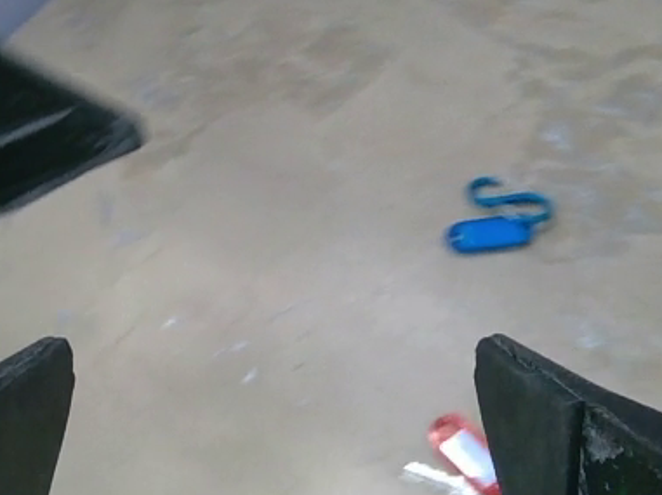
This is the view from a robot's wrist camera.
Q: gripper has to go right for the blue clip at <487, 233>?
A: Yep
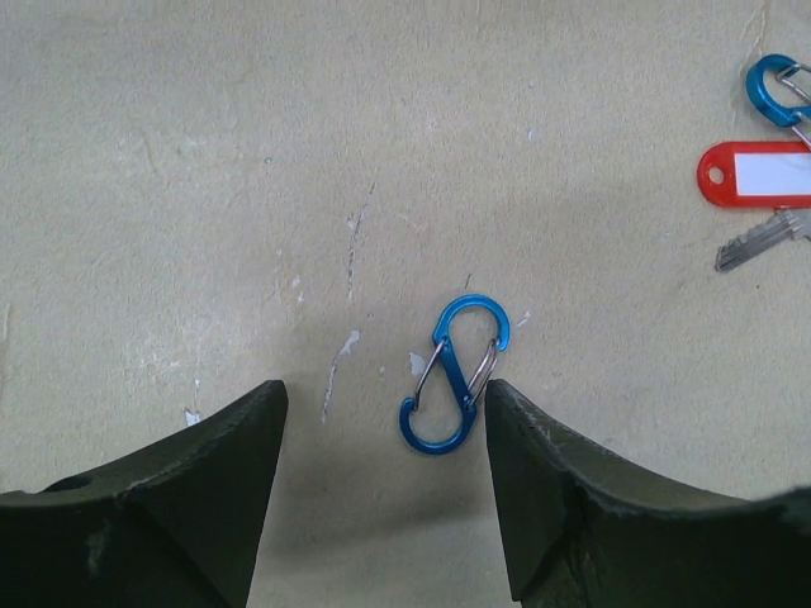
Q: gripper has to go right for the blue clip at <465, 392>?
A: Yep
